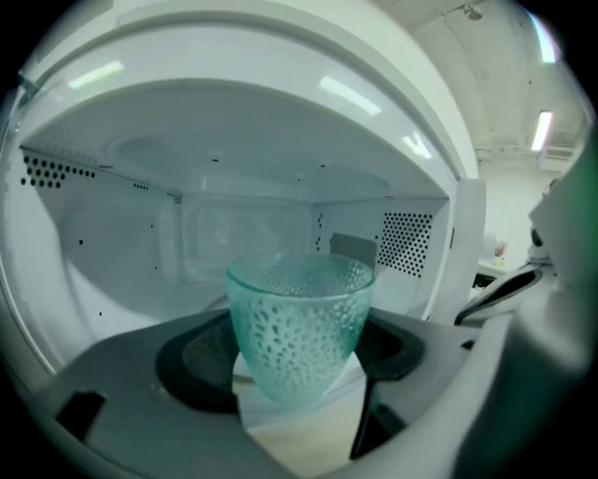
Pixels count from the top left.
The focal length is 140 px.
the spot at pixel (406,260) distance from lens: 12.9 centimetres
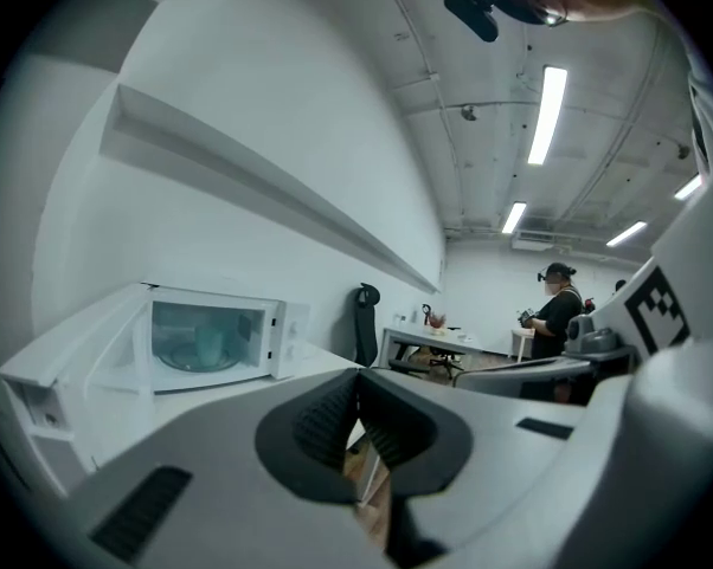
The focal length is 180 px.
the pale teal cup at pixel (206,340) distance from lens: 35.6 centimetres
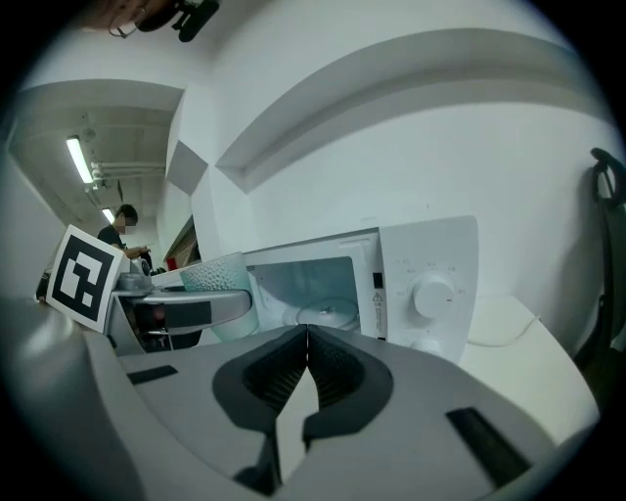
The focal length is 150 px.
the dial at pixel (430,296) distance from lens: 11.2 centimetres
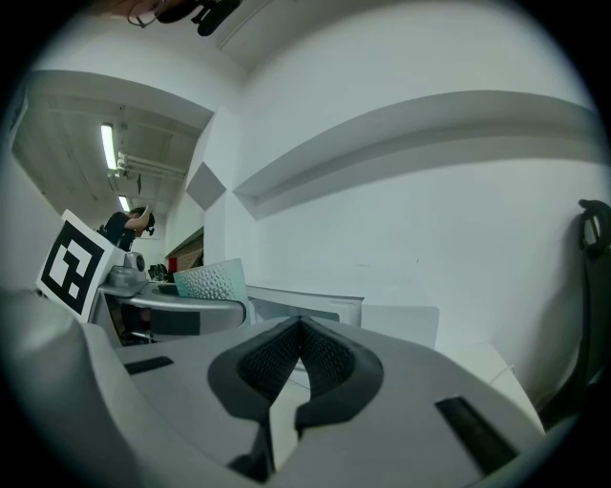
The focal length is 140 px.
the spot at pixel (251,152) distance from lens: 61.7 centimetres
